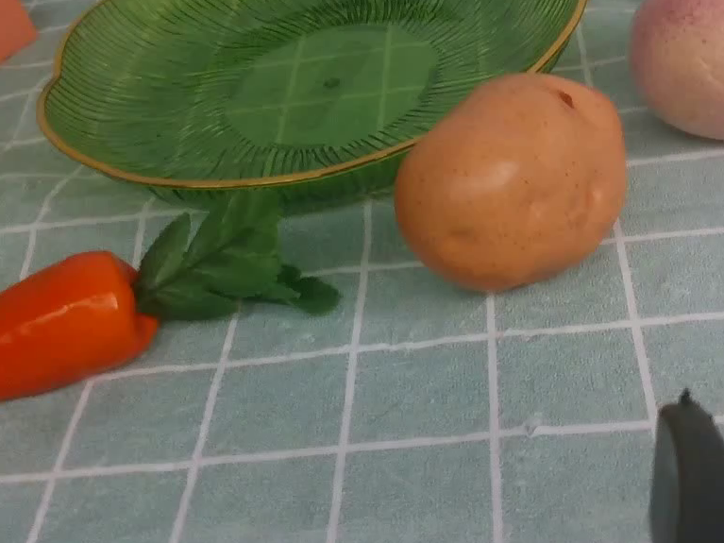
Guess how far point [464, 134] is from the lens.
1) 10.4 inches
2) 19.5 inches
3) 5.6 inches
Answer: 1
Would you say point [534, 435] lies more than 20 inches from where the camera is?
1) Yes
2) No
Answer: 2
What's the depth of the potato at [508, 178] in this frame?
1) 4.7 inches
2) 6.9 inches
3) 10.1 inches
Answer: 3
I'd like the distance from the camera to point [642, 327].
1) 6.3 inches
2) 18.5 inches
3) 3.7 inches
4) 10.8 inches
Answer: 4
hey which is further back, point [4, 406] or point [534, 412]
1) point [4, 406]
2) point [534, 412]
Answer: 1
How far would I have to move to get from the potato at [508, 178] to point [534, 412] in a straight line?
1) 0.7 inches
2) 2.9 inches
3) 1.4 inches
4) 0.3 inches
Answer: 2
